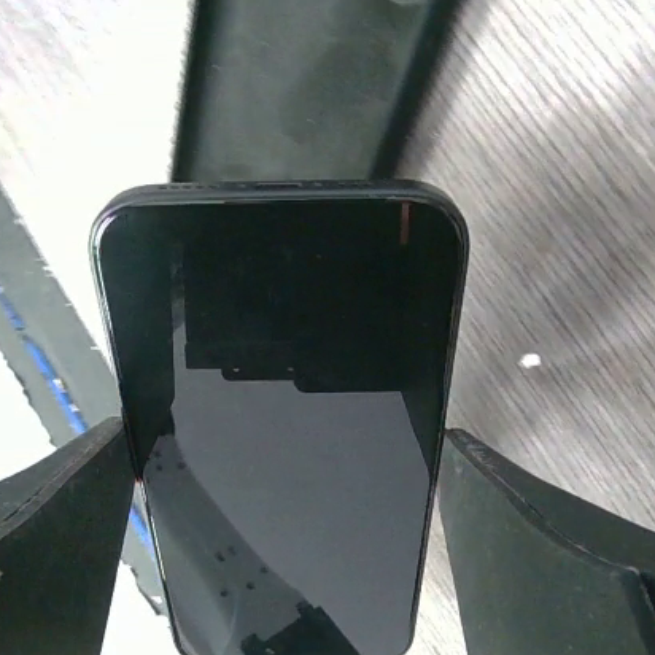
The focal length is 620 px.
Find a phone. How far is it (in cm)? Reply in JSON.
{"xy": [282, 318], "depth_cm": 12.0}
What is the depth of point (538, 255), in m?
0.148
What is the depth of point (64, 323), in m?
0.324
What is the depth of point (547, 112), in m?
0.136
